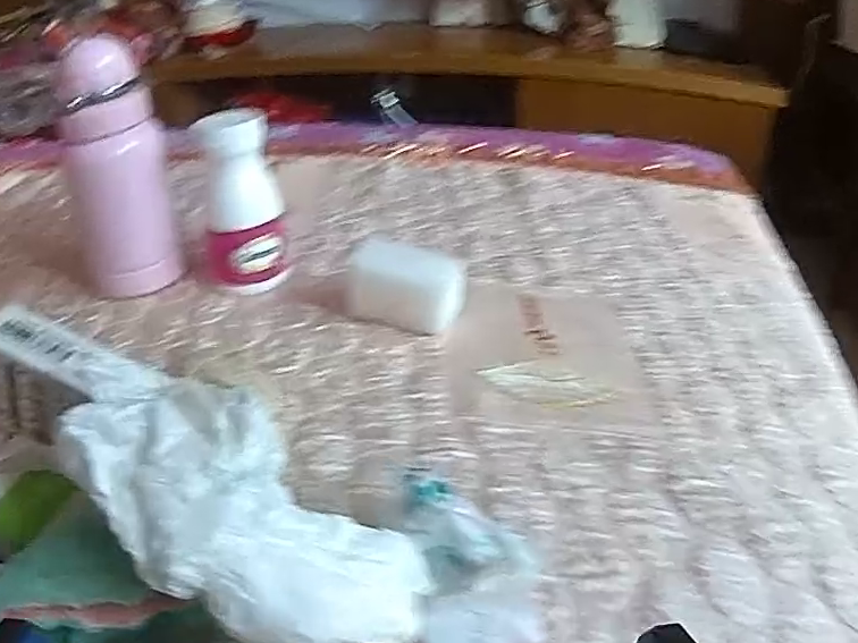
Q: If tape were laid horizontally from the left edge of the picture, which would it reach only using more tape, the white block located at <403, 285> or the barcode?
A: The white block.
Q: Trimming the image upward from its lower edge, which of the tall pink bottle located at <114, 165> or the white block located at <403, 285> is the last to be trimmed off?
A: The tall pink bottle.
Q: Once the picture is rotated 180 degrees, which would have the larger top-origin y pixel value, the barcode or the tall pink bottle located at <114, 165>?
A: The tall pink bottle.
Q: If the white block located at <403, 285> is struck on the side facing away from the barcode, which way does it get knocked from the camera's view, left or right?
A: Left.
